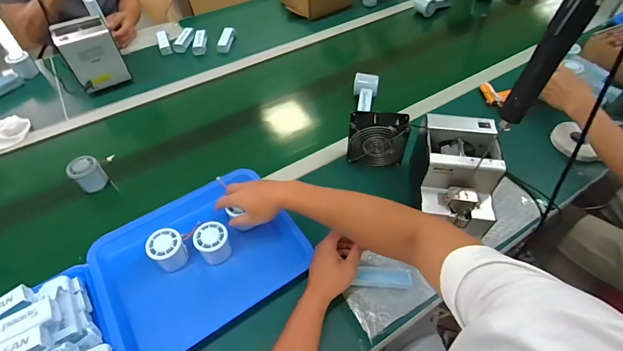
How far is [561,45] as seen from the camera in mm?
431

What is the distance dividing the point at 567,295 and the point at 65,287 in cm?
65.2

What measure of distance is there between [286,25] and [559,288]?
118.6 cm

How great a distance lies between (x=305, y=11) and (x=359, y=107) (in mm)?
523

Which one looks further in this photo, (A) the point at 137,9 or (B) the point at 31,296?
(A) the point at 137,9

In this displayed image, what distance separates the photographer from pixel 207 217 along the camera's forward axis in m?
0.643

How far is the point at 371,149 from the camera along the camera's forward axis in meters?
0.716

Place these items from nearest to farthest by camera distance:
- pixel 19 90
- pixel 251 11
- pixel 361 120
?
1. pixel 361 120
2. pixel 19 90
3. pixel 251 11

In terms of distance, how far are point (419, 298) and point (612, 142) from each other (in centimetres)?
49.1

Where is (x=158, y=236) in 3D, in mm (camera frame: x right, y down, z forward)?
(-261, 104, 583)

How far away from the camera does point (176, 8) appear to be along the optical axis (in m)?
1.297

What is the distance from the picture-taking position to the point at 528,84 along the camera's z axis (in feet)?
1.611

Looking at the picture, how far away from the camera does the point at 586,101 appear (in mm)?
806

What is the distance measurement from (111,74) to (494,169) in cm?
94.8

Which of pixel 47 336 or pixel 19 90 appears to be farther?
pixel 19 90

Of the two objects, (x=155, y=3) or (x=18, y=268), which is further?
(x=155, y=3)

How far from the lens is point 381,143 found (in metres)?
0.695

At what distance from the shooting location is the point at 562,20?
42.1 centimetres

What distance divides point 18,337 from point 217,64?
0.908 metres

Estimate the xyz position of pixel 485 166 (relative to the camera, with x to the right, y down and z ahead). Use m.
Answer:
(0.284, -0.015, 0.556)

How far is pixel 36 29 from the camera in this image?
105.7 centimetres

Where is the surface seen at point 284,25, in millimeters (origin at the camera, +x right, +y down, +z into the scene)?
(-100, -543, 1236)

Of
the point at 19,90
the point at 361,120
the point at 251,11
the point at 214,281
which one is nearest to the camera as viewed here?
the point at 214,281
